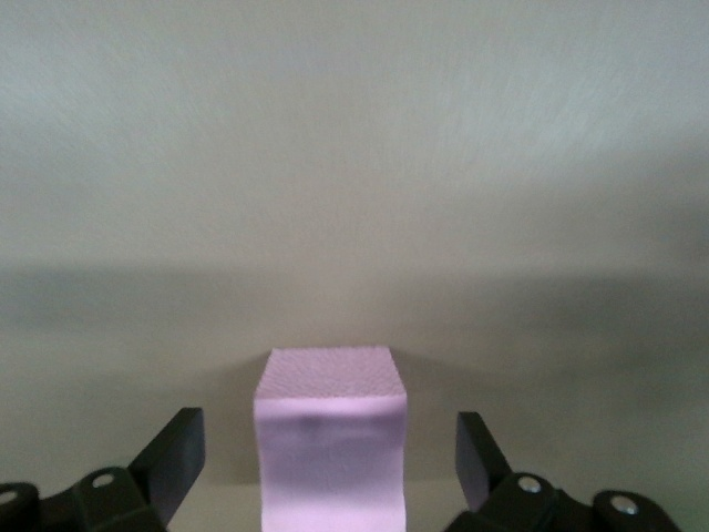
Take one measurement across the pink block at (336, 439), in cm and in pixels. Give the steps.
Real size ≈ 5.9 cm
Opposite edges: (257, 439), (404, 439)
Size in pixels = 404 − 257 = 147 px
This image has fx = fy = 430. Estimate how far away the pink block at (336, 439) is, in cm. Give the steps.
Distance from the camera = focal length × real size ÷ size in pixels = 430 × 5.9 ÷ 147 = 17.3 cm
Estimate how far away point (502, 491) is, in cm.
10.3
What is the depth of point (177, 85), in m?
0.197
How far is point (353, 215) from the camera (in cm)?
21.3
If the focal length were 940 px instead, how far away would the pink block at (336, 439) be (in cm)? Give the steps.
Distance from the camera = focal length × real size ÷ size in pixels = 940 × 5.9 ÷ 147 = 37.7 cm
